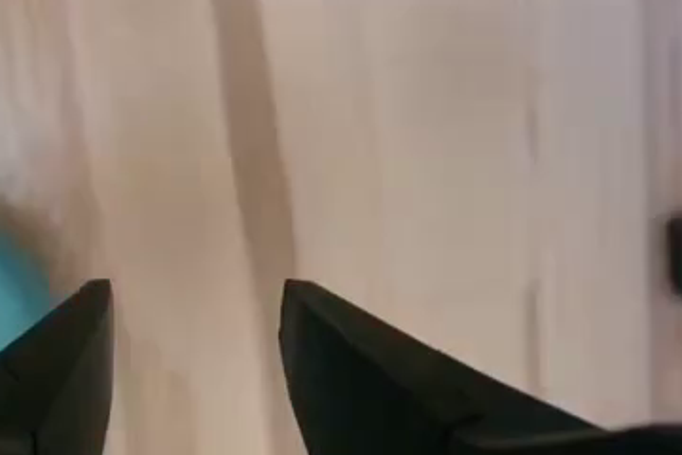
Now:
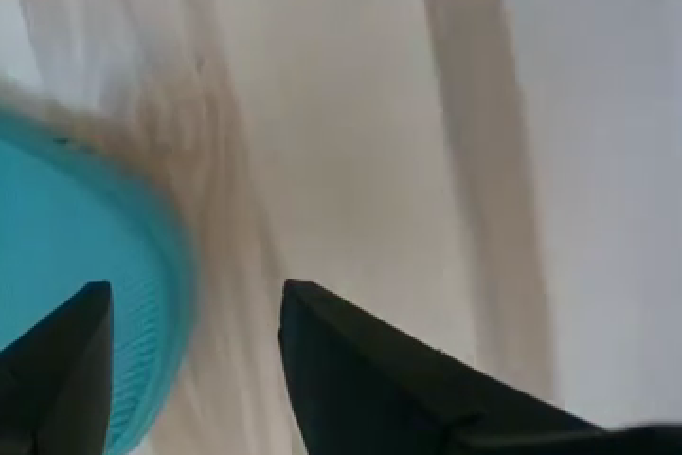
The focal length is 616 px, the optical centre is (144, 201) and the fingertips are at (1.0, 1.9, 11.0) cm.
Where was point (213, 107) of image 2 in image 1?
[77, 199]
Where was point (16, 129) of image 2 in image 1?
out of view
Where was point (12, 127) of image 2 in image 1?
out of view
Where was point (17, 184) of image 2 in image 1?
out of view
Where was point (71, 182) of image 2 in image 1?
out of view
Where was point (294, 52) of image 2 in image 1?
[138, 162]
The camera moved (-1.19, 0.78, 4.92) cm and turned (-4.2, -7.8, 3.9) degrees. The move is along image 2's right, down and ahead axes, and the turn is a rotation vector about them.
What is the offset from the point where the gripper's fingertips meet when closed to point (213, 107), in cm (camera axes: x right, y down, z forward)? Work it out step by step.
In image 1: (77, 199)
Lens distortion: small
Corrected for the turn = (77, 199) rotated by (4.2, 7.8, -3.9) degrees = (160, 156)
Disparity in x = 160 - 213 = -53 px
Pixels from centre = 160 - 144 = 16 px
Depth = (focal length * move right - pixels from centre * move ahead) / disparity = (616 * (-1.19) - 16 * 4.92) / (-53) = (-733.04 - 78.72) / (-53) = -811.76 / (-53) = 15.3 cm
Right of the camera = (x - centre x) * depth / focal length = (213 - 144) * 15.3 / 616 = 1.7 cm
Down from the camera = (y - centre y) * depth / focal length = (107 - 201) * 15.3 / 616 = -2.3 cm
From the fingertips = (right, down, depth) - fingertips = (1.7, -2.3, 15.3) - (1.0, 1.9, 11.0) = (0.7, -4.2, 4.3) cm
Between the fingers? no
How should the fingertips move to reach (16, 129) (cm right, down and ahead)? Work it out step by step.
In image 1: out of view, so can't triangulate
Depth: about 15.4 cm
Right of the camera = (x - centre x) * depth / focal length = (16 - 144) * 15.4 / 616 = -3.2 cm
Down from the camera = (y - centre y) * depth / focal length = (129 - 201) * 15.4 / 616 = -1.8 cm
From the fingertips = (right, down, depth) - fingertips = (-3.2, -1.8, 15.4) - (1.0, 1.9, 11.0) = (-4.2, -3.7, 4.4) cm
Between the fingers? no
